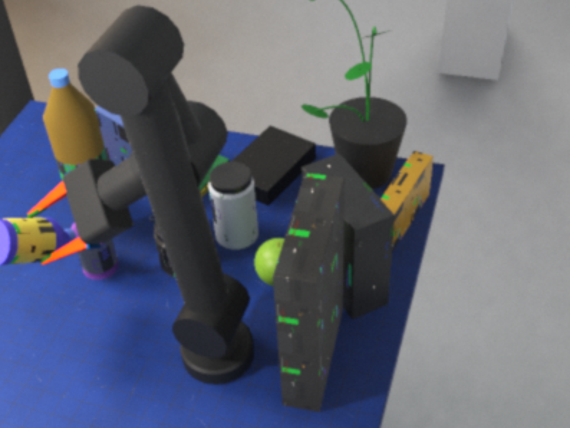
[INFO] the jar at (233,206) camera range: 133 cm
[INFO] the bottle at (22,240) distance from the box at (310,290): 45 cm
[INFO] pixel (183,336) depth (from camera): 116 cm
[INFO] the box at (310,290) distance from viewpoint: 99 cm
